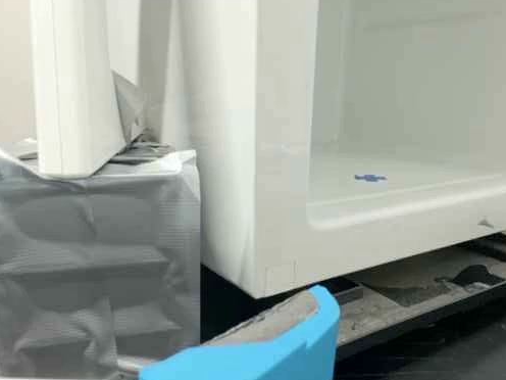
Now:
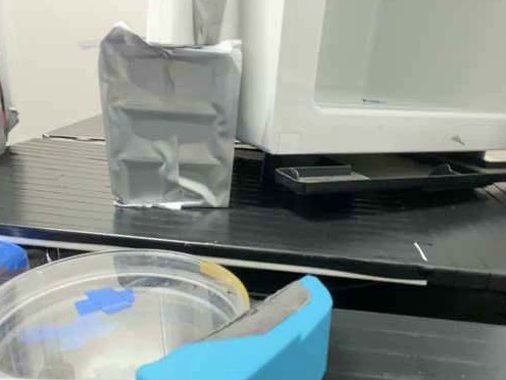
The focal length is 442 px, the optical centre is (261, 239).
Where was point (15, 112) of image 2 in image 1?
out of view
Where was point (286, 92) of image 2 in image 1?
[269, 212]
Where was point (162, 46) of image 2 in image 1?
[67, 178]
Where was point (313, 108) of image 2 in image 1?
[309, 226]
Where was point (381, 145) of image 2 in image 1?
[398, 251]
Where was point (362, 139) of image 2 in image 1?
[375, 249]
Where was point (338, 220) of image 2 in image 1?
out of view
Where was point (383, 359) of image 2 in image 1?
out of view
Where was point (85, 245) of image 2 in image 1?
out of view
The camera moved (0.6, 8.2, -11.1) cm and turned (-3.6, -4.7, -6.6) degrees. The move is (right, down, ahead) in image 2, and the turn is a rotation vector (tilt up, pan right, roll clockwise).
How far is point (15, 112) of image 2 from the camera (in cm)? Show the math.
In image 1: out of view, so can't triangulate
Estimated depth ≈ 47.3 cm
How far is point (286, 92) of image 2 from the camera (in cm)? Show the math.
In image 1: (269, 212)
Lens distortion: small
With the camera's turn undone = (269, 212) rotated by (3.6, 4.7, 6.6) degrees = (310, 187)
Parallax in y = 187 - 92 = 95 px
Pixels from centre = 187 - 239 = -52 px
Depth = (focal length * move down - pixels from centre * move ahead) / parallax = (442 * 8.2 - (-52) * (-11.1)) / 95 = (3624.4 - 577.2) / 95 = 3047.2 / 95 = 32.1 cm
